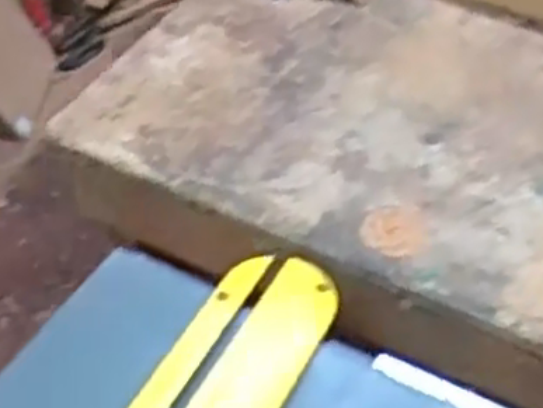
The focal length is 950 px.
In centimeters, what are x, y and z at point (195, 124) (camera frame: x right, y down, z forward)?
(-7.9, -8.4, 100.0)

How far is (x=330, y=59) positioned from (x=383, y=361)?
1.401 ft

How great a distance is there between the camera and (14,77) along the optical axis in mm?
2467

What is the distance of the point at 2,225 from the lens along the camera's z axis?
6.923 feet

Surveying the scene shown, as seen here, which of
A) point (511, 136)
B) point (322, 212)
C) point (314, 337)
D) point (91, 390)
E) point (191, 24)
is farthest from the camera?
point (191, 24)

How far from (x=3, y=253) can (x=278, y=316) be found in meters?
1.457

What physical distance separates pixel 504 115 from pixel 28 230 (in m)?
1.337

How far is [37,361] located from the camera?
0.696 m

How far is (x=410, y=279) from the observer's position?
0.854 m

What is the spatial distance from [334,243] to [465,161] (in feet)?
0.667

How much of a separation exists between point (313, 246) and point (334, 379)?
0.164 metres

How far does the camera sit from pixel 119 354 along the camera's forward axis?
0.716m

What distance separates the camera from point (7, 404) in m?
0.656

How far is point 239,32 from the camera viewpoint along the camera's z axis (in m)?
1.128

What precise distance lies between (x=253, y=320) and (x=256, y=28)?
0.478 m

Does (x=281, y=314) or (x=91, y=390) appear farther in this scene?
(x=281, y=314)

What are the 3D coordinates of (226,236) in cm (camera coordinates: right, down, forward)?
(-4.2, 3.0, 89.5)

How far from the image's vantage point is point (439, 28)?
1147 millimetres

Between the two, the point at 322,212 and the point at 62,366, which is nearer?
the point at 62,366

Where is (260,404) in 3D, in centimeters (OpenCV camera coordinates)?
(-0.8, 14.7, 69.1)

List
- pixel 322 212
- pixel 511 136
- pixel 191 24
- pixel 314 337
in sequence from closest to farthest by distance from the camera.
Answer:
pixel 314 337
pixel 322 212
pixel 511 136
pixel 191 24

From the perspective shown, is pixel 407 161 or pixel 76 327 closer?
pixel 76 327

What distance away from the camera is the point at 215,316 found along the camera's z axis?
76.4 cm
